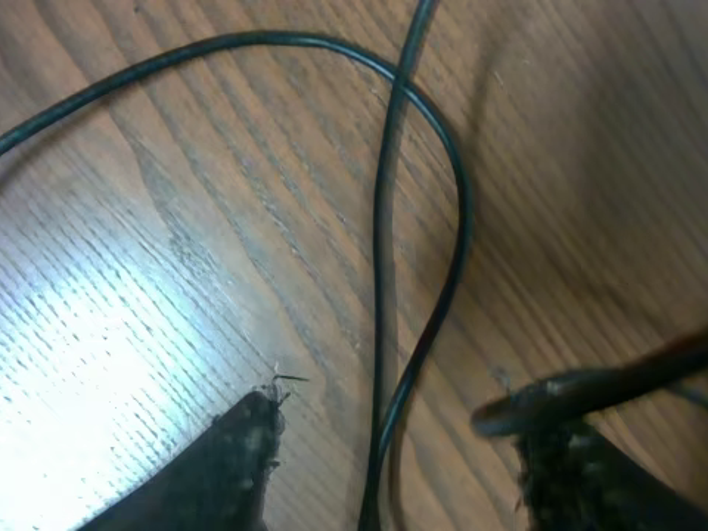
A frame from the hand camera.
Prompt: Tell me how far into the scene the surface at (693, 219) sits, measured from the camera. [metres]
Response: 0.189 m

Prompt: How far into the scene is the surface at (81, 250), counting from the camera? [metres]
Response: 0.179 m

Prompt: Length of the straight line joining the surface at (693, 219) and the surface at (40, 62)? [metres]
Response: 0.257 m

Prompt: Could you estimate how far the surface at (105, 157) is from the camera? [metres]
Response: 0.177 m

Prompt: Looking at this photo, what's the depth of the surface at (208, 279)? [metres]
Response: 0.181 m

